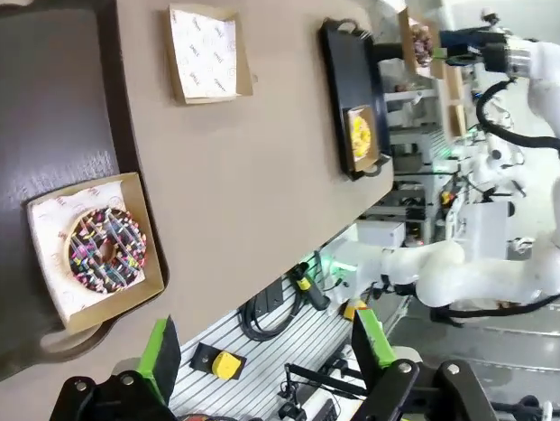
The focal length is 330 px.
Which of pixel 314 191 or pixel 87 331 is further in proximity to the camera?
pixel 314 191

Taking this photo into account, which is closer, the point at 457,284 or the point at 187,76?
the point at 187,76

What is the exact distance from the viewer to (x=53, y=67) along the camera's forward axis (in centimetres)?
27.4

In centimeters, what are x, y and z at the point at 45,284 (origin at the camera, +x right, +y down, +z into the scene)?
(-25.1, 7.8, 28.1)

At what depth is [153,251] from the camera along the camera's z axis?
356mm

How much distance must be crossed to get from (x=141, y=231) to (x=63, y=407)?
29.6 centimetres

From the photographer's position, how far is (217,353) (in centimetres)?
65.2

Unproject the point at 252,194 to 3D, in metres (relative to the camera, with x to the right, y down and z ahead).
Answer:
(-0.046, -0.026, 0.537)

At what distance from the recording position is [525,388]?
7.661 feet

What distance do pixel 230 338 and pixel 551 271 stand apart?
2.616 feet

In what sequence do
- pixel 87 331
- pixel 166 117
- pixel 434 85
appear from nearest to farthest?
pixel 87 331, pixel 166 117, pixel 434 85

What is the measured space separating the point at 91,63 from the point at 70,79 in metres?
0.032

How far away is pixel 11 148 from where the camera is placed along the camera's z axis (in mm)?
247

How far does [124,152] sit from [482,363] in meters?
3.889

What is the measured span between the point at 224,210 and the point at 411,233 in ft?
7.834

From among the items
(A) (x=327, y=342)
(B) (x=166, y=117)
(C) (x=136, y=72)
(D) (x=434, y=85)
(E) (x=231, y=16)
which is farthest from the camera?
(D) (x=434, y=85)

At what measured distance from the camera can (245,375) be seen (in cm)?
73.3

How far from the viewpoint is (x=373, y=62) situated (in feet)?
2.792

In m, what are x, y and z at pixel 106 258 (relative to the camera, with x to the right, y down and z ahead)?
(-0.179, 0.050, 0.304)

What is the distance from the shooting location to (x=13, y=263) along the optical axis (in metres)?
0.253

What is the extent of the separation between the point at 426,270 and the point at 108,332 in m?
0.777

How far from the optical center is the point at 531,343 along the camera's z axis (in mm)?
2716

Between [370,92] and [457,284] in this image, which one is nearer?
[457,284]
